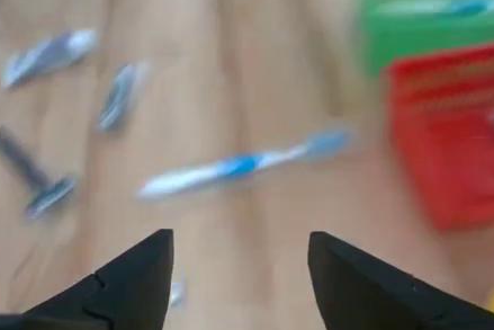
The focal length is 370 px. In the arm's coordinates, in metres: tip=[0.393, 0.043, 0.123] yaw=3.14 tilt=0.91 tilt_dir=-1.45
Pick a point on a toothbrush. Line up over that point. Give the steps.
Toothbrush: pixel (323, 144)
Going straight down, the gripper lands at: (266, 322)
Error right in the picture ≈ 0.053 m
Error up in the picture ≈ 0.124 m
Picture right, in the arm's axes = (cos(yaw), sin(yaw)) = (cos(3.14), sin(3.14)) = (-1.000, 0.002)
Picture up, in the arm's axes = (-sin(yaw), cos(yaw)) = (-0.002, -1.000)
Move = error right * picture right + error up * picture up = 0.053 * (-1.000, 0.002) + 0.124 * (-0.002, -1.000) = (-0.053, -0.124) m
Target = tip + move = (0.393, 0.043) + (-0.053, -0.124) = (0.340, -0.081) m
Length of the move = sqrt((-0.053)^2 + (-0.124)^2) = 0.135 m
Lined up already (within 0.02 m)? 0.135 >= 0.02, so no
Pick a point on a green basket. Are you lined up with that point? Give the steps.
Green basket: pixel (398, 36)
Going straight down, the gripper lands at: (266, 322)
Error right in the picture ≈ 0.119 m
Error up in the picture ≈ 0.199 m
Picture right, in the arm's axes = (cos(yaw), sin(yaw)) = (cos(3.14), sin(3.14)) = (-1.000, 0.002)
Picture up, in the arm's axes = (-sin(yaw), cos(yaw)) = (-0.002, -1.000)
Move = error right * picture right + error up * picture up = 0.119 * (-1.000, 0.002) + 0.199 * (-0.002, -1.000) = (-0.119, -0.199) m
Target = tip + move = (0.393, 0.043) + (-0.119, -0.199) = (0.274, -0.156) m
Length of the move = sqrt((-0.119)^2 + (-0.199)^2) = 0.232 m
Lined up (within 0.02 m)? 0.232 >= 0.02, so no
